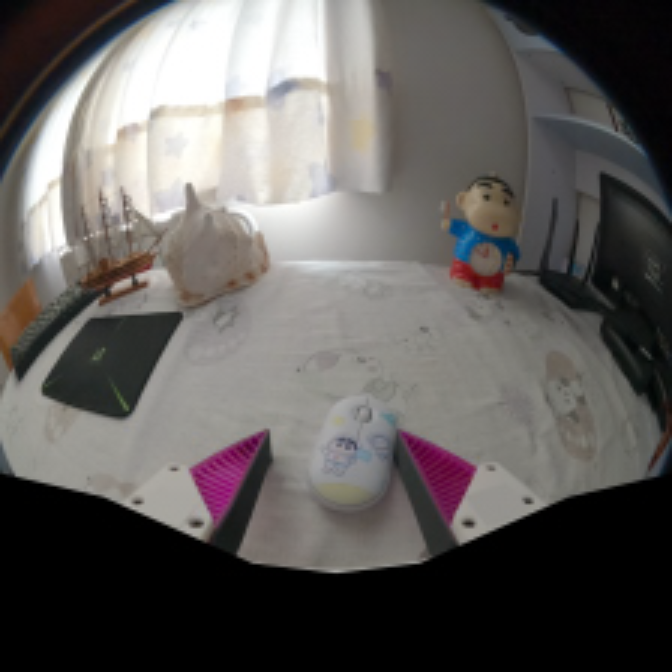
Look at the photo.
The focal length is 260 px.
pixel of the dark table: dark table not visible
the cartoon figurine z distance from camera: 39.2 centimetres
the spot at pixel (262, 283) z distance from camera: 43.5 centimetres
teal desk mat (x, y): not found
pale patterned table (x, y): (361, 325)
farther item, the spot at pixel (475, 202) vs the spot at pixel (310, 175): the spot at pixel (310, 175)
